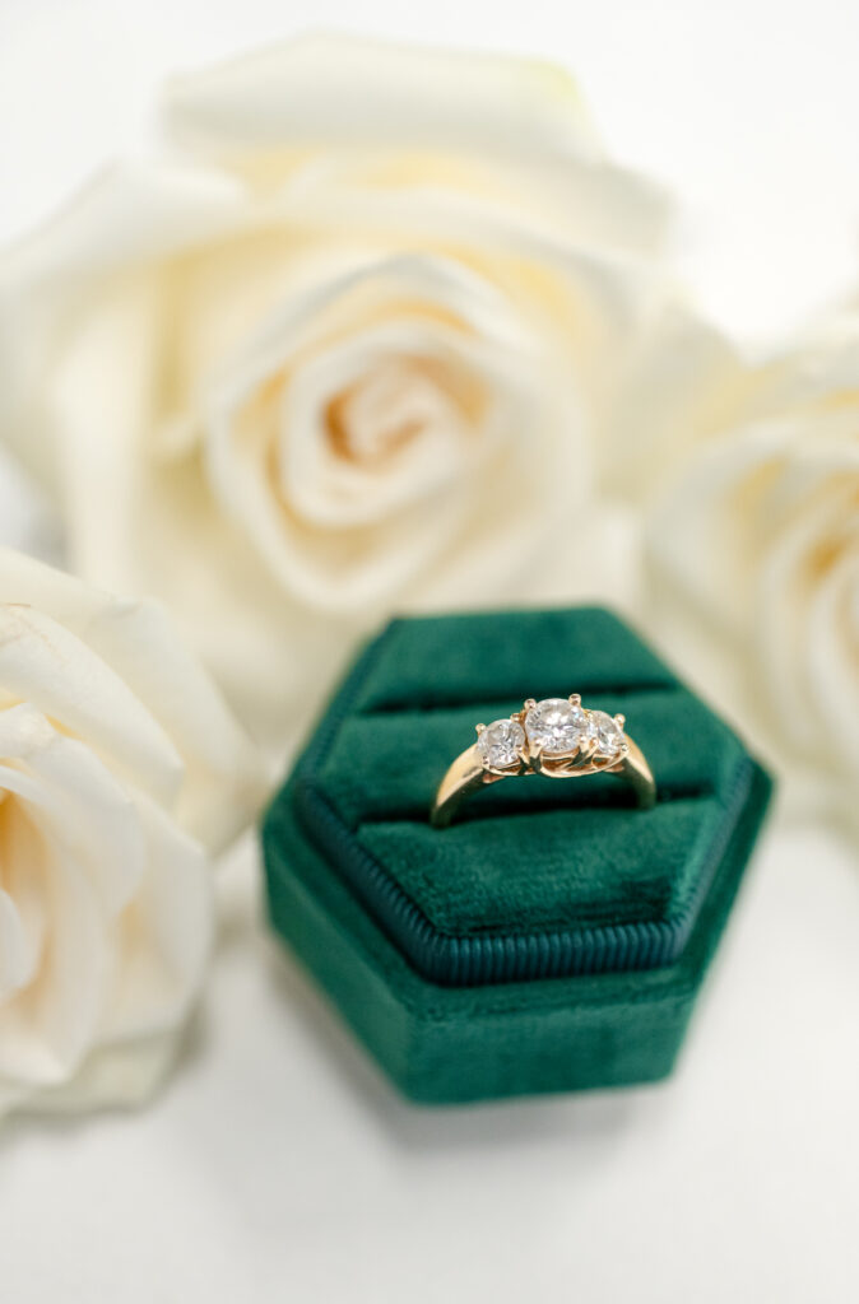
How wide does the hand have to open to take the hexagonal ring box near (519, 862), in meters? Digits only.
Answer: 0.048
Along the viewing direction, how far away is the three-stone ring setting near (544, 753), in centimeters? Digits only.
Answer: 18.9
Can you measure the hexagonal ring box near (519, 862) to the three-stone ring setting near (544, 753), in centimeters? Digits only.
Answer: 1.1
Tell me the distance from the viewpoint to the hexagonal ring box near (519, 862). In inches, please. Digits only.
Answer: 7.5
